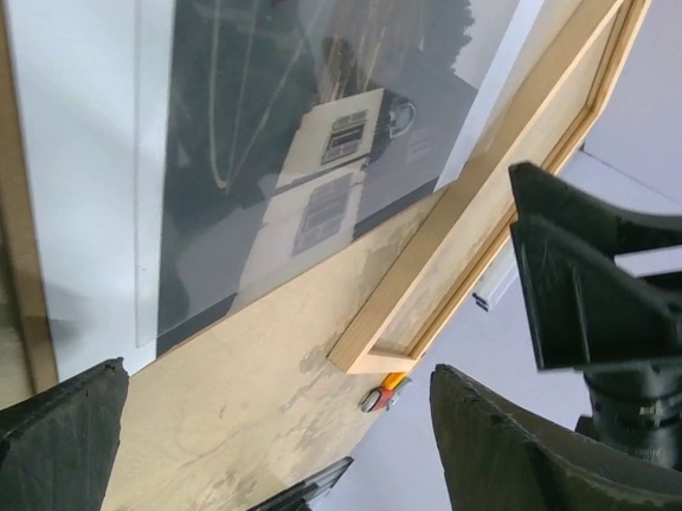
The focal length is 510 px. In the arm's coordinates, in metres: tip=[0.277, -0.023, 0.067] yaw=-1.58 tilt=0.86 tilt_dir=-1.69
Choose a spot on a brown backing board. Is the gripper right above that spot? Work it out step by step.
Brown backing board: pixel (603, 24)
Where the gripper would land: (162, 278)
Error right in the image ≈ 0.384 m
Error up in the image ≈ -0.041 m, after correcting for the viewing angle (in raw pixels, the point is above the landing spot)
Image right, in the arm's axes = (cos(yaw), sin(yaw)) = (cos(-1.58), sin(-1.58)) = (-0.009, -1.000)
Image up, in the arm's axes = (-sin(yaw), cos(yaw)) = (1.000, -0.009)
Move = error right · image right + error up · image up = 0.384 · (-0.009, -1.000) + (-0.041) · (1.000, -0.009) = (-0.044, -0.384) m
Target = tip + move = (0.277, -0.023) + (-0.044, -0.384) = (0.233, -0.407) m
Length of the move = √((-0.044)² + (-0.384)²) = 0.387 m
Lined up (within 0.02 m)? 0.387 ≥ 0.02, so no
